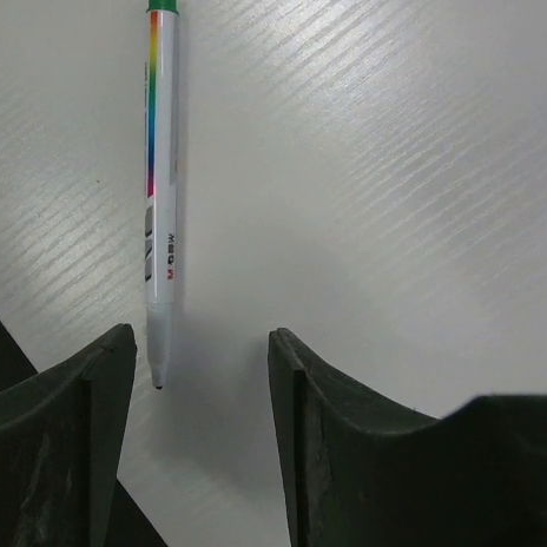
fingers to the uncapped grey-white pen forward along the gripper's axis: 1.7 in.
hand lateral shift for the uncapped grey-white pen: 0.6 in to the left.
